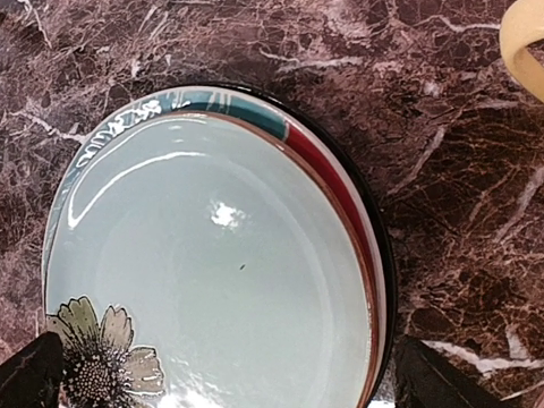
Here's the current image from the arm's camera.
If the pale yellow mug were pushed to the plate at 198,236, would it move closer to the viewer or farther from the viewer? Farther.
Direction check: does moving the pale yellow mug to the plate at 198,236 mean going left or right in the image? Left.
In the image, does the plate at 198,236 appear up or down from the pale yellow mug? Down.
